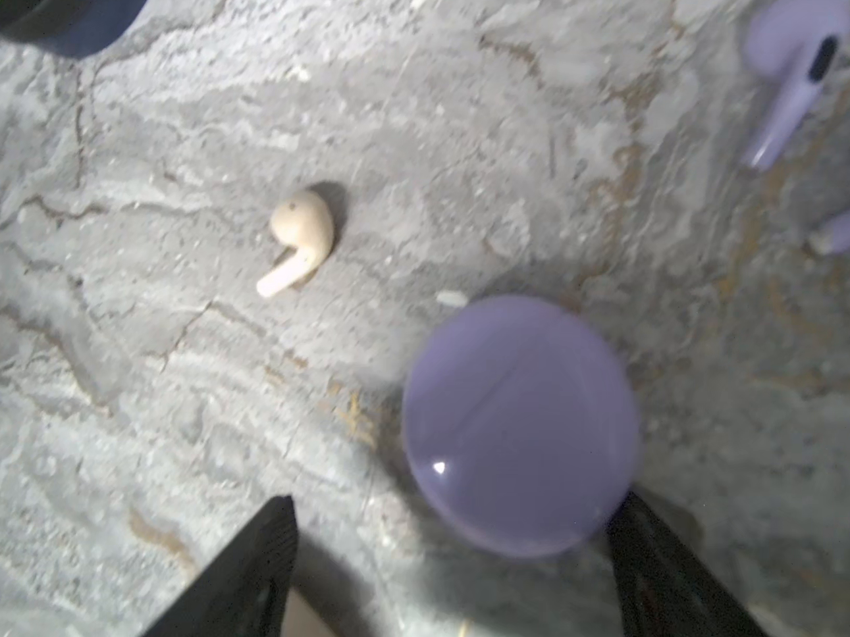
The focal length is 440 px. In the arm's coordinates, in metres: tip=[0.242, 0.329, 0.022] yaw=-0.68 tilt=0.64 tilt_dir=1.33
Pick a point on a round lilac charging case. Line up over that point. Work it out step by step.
Round lilac charging case: at (522, 424)
Where the gripper would land: (458, 523)
Offset right in the picture: about 0.015 m
Offset up in the picture: about 0.021 m
Picture right, in the arm's axes = (cos(yaw), sin(yaw)) = (cos(-0.68), sin(-0.68)) = (0.778, -0.629)
Picture up, in the arm's axes = (-sin(yaw), cos(yaw)) = (0.629, 0.778)
Move = offset right * picture right + offset up * picture up = 0.015 * (0.778, -0.629) + 0.021 * (0.629, 0.778) = (0.025, 0.007) m
Goal = tip + move = (0.242, 0.329) + (0.025, 0.007) = (0.267, 0.336) m
Length of the move = sqrt(0.025^2 + 0.007^2) = 0.026 m
Lined up before the move (within 0.02 m)? 0.026 >= 0.02, so no
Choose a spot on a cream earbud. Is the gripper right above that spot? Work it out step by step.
Cream earbud: at (297, 237)
Where the gripper would land: (458, 523)
Offset right in the picture: about -0.045 m
Offset up in the picture: about 0.060 m
Picture right, in the arm's axes = (cos(yaw), sin(yaw)) = (cos(-0.68), sin(-0.68)) = (0.778, -0.629)
Picture up, in the arm's axes = (-sin(yaw), cos(yaw)) = (0.629, 0.778)
Move = offset right * picture right + offset up * picture up = -0.045 * (0.778, -0.629) + 0.060 * (0.629, 0.778) = (0.003, 0.075) m
Goal = tip + move = (0.242, 0.329) + (0.003, 0.075) = (0.245, 0.404) m
Length of the move = sqrt(0.003^2 + 0.075^2) = 0.075 m
Lined up (within 0.02 m)? 0.075 >= 0.02, so no
